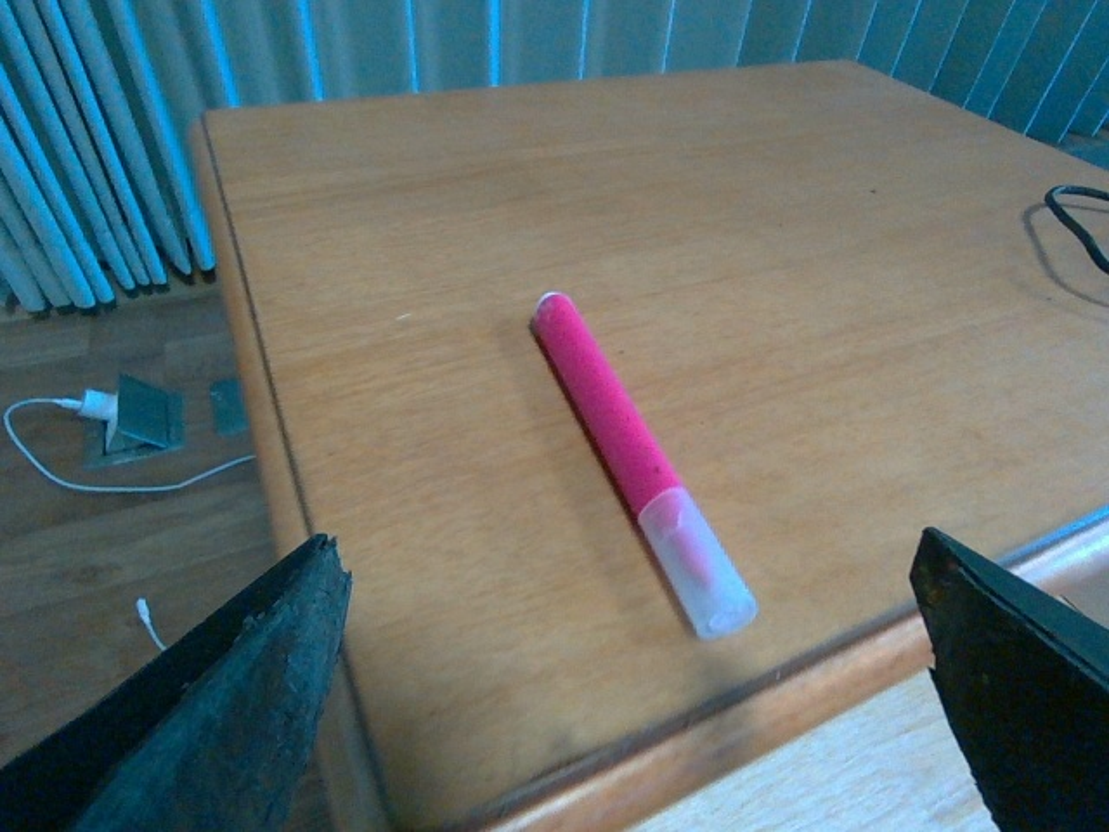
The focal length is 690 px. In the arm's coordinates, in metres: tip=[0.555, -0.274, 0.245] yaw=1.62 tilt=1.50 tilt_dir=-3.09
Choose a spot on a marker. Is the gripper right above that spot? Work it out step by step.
Marker: at (616, 429)
Where the gripper would land: (584, 792)
Gap right in the picture ~ 0.010 m
Gap up in the picture ~ 0.091 m
Picture right, in the arm's axes = (cos(yaw), sin(yaw)) = (cos(1.62), sin(1.62)) = (-0.049, 0.999)
Picture up, in the arm's axes = (-sin(yaw), cos(yaw)) = (-0.999, -0.049)
Move = gap right * picture right + gap up * picture up = 0.010 * (-0.049, 0.999) + 0.091 * (-0.999, -0.049) = (-0.091, 0.006) m
Goal = tip + move = (0.555, -0.274) + (-0.091, 0.006) = (0.464, -0.268) m
Distance to move = sqrt((-0.091)**2 + 0.006**2) = 0.091 m
Lined up (within 0.02 m)? 0.091 >= 0.02, so no
